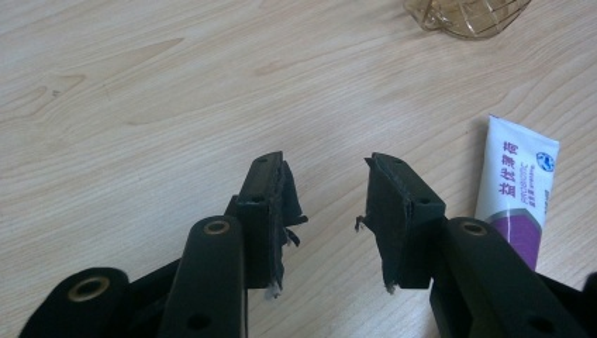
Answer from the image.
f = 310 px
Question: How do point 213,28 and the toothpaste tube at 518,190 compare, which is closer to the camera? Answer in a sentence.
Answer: I'd say the toothpaste tube at 518,190.

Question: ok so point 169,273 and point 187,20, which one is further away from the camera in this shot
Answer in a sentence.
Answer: Point 187,20 is further.

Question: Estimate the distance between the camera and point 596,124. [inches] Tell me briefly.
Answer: Maybe 8.1 inches.

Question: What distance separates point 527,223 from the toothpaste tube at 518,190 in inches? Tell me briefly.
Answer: About 0.7 inches, straight-line.

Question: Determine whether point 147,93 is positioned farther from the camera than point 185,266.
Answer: yep

